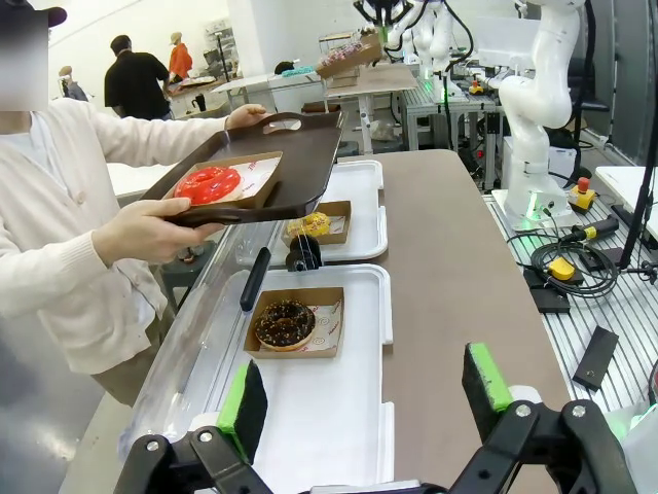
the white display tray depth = 45 cm
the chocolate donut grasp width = 10 cm
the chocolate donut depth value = 56 cm
